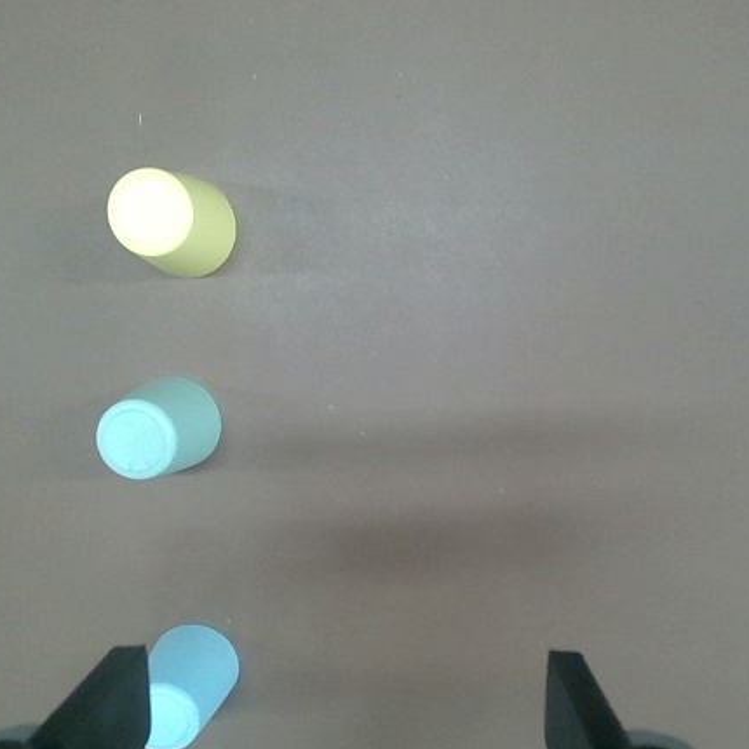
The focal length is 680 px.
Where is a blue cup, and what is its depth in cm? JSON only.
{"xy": [192, 688], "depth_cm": 50.4}
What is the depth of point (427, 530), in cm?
55.8
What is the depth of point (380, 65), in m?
0.50
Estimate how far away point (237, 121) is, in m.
0.51
